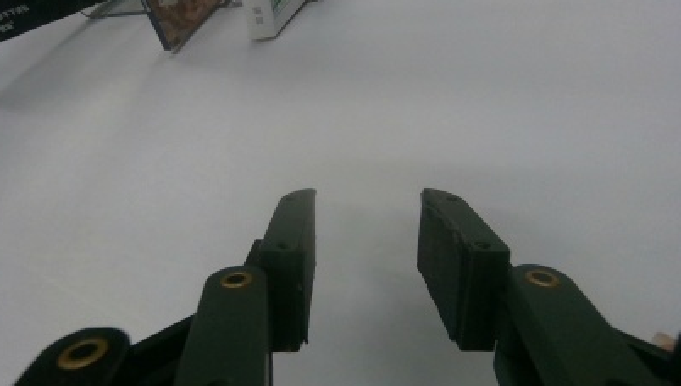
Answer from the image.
Query: Need depth of the spot at pixel x=651, y=105 from the camera. (in m)
Result: Approximately 0.14 m
Query: How far into the scene is the spot at pixel x=246, y=58, counting from the camera? (in m)
Result: Approximately 0.23 m
Query: I'm trying to figure out if the spot at pixel x=647, y=132 or the spot at pixel x=117, y=63 is closer to the camera. Which?
Result: The spot at pixel x=647, y=132
Query: From where this photo was taken, how far away is the spot at pixel x=21, y=349? (in m)
Result: Approximately 0.14 m
Query: Estimate the true distance between the spot at pixel x=246, y=58 and the spot at pixel x=395, y=132. (in m)
Result: Approximately 0.12 m
